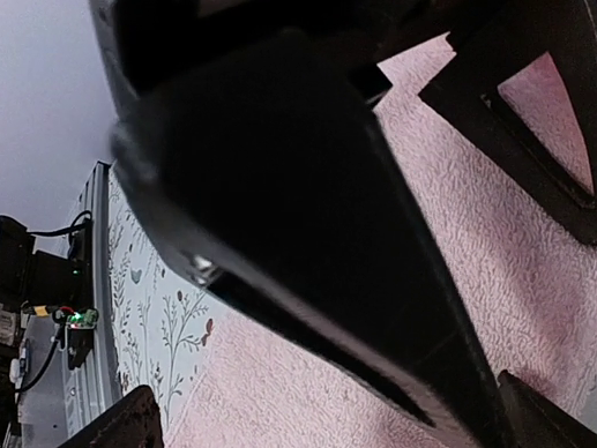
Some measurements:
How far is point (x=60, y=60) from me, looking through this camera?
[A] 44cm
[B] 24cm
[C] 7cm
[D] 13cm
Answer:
[A]
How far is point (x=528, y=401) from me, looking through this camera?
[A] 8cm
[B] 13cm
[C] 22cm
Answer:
[A]
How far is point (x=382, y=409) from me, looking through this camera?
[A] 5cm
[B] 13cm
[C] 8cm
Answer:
[B]
